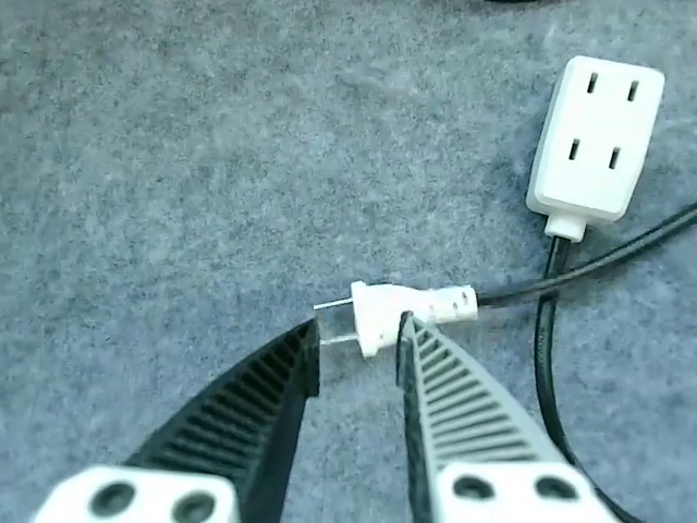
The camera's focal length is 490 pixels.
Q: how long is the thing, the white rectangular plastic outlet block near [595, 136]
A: Approximately 5.7 centimeters.
